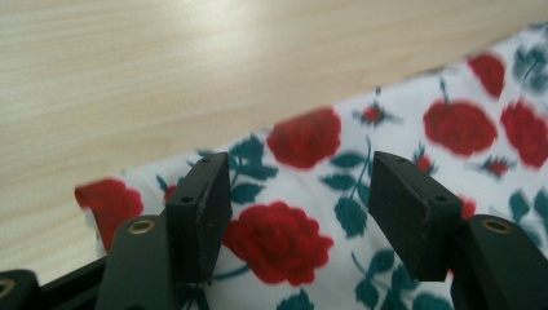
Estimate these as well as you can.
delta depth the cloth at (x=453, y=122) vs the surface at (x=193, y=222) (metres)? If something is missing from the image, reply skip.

0.081

